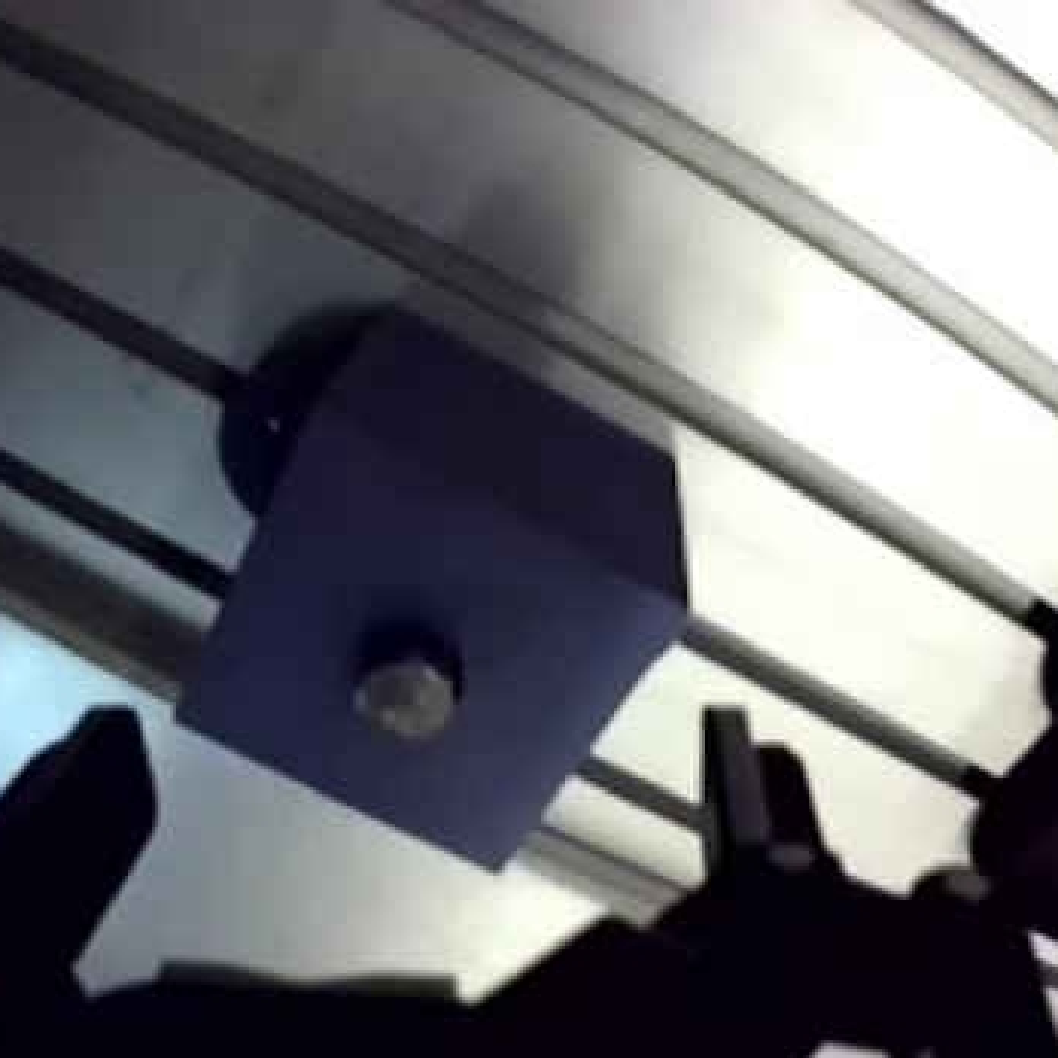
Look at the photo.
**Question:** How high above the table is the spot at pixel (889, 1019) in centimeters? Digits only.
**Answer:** 16.8

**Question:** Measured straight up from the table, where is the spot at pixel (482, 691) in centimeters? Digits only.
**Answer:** 7.0

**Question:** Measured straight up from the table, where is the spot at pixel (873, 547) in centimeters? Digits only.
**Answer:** 0.0

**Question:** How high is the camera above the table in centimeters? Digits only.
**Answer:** 24.9

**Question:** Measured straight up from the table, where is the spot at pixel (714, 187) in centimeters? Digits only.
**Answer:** 0.0

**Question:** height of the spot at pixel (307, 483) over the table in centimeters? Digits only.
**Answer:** 7.0

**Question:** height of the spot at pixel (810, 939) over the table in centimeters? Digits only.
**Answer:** 16.6

